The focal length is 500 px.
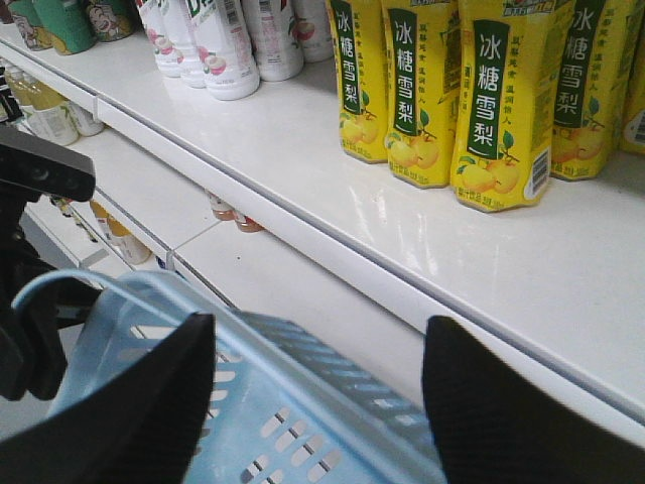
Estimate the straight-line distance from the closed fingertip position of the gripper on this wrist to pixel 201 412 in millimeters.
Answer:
36

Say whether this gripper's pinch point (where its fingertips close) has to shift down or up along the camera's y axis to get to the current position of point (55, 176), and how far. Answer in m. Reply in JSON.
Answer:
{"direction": "up", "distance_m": 0.059}

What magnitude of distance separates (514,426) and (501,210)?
0.32 metres

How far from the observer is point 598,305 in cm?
30.0

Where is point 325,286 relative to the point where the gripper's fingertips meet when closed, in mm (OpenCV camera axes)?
(2, 51, 554)

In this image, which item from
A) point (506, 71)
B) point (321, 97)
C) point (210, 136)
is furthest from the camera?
point (321, 97)

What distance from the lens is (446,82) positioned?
13.21 inches

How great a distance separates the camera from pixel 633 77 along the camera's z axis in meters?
0.35

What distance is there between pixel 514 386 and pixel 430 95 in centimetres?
28.8

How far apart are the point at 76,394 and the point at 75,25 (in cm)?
75.6

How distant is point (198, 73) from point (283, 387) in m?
0.54

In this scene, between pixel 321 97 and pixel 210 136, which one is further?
pixel 321 97

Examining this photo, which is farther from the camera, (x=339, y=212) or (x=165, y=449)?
(x=339, y=212)

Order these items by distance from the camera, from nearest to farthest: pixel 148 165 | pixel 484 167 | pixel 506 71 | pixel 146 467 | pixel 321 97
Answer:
pixel 146 467
pixel 506 71
pixel 484 167
pixel 321 97
pixel 148 165

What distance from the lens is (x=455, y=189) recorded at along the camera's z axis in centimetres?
37.7

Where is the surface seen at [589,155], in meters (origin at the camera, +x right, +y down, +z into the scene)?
(0.191, -0.052, 0.361)

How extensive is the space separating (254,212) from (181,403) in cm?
38.5

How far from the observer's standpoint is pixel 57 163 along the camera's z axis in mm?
291

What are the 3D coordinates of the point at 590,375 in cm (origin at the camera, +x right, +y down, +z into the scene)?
(14.0, 7.8, 26.3)

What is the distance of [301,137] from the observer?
51.5cm

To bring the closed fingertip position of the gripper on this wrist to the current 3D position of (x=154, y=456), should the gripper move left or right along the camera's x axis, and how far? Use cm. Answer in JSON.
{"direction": "left", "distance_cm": 2.2}

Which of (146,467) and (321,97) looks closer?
(146,467)

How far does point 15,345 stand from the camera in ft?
0.83

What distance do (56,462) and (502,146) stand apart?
0.32 m

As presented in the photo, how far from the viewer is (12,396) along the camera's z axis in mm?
250

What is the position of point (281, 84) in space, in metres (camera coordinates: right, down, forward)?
(-0.053, -0.181, 0.628)

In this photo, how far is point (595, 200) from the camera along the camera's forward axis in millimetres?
371
